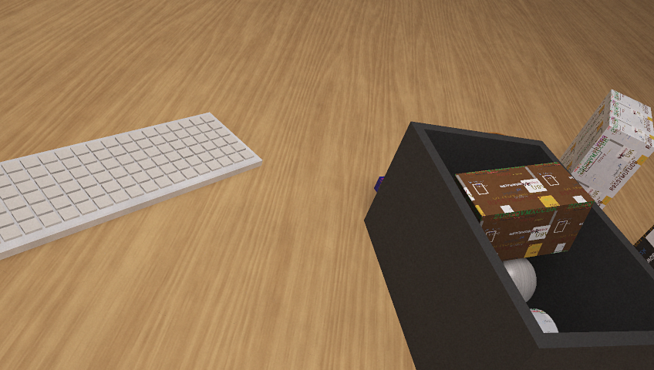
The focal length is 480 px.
Operator: How far away does point (411, 340) sit from the point where this was shot?
A: 218.9 cm
B: 85.2 cm
C: 53.2 cm
D: 136.6 cm
Robot: C
Operator: Estimate the camera's range to the box at (527, 208).
A: 74.2 cm
B: 47.6 cm
Robot: B
Operator: The box at (527, 208) from the keyboard at (112, 178), distance?
A: 47.0 cm
B: 94.1 cm
Robot: A
Operator: I need to know which is nearer the camera, point (63, 309) or the keyboard at (112, 178).
A: point (63, 309)
B: the keyboard at (112, 178)
Robot: A
Operator: camera to point (189, 365) distance pls
A: 26.4 cm
B: 44.9 cm
Robot: B
Operator: What's farther from the viewpoint: point (532, 6) or point (452, 122)?
A: point (452, 122)
B: point (532, 6)
Robot: B
Operator: Tell which is farther away: point (505, 324) or point (611, 97).
A: point (505, 324)
B: point (611, 97)
Robot: B
